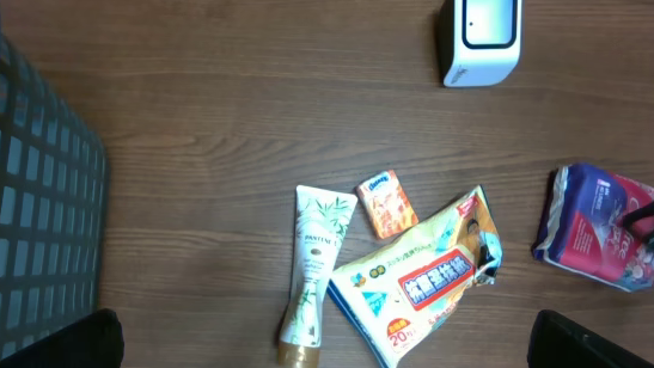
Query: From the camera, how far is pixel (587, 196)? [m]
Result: 0.479m
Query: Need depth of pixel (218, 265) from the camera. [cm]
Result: 47.2cm
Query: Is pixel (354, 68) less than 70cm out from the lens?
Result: yes
